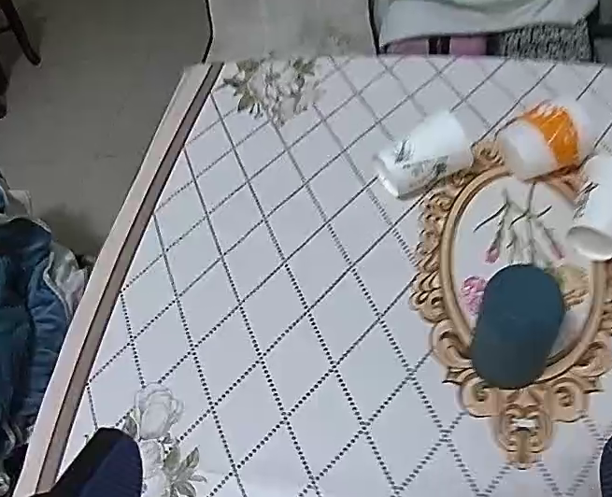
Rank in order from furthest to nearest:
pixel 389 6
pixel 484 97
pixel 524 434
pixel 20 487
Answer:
1. pixel 389 6
2. pixel 484 97
3. pixel 20 487
4. pixel 524 434

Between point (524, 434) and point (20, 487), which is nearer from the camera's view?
point (524, 434)

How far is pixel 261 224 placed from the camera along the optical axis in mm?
609

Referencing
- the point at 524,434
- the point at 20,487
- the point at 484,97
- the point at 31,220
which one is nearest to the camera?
the point at 524,434

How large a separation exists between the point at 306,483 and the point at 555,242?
33.7cm

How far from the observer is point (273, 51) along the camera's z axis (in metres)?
1.313

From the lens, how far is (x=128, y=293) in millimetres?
580

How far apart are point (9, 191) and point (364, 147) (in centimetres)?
89.5

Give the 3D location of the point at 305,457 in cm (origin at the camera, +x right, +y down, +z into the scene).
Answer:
(-0.3, 17.2, 45.2)

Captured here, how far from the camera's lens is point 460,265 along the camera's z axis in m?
0.541

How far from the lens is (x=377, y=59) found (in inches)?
29.73

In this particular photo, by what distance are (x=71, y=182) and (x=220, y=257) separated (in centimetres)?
144.7

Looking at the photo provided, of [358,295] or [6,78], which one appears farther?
[6,78]

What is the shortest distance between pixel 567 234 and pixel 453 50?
81.3 centimetres

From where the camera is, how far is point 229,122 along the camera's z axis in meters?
0.718

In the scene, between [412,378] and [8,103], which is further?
[8,103]

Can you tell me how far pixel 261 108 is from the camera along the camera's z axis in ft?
2.381

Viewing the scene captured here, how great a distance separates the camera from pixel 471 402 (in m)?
0.457

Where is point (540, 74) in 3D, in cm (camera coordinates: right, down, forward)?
(31.0, -23.8, 69.9)

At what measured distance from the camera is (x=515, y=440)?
43.0cm

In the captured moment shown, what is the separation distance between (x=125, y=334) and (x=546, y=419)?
15.87 inches

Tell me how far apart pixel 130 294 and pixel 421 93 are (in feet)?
1.405

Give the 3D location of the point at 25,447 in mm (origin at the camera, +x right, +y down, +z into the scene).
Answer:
(-534, 362, 937)
